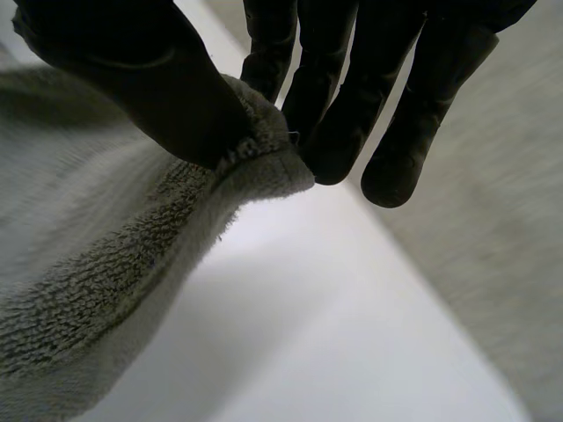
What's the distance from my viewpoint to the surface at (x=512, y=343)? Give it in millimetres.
530mm
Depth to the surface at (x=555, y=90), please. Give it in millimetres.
444mm
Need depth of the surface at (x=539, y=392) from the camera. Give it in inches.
20.4in
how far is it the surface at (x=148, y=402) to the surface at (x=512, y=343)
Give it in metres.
0.542m
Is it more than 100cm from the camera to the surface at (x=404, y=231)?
no
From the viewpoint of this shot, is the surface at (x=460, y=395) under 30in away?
yes
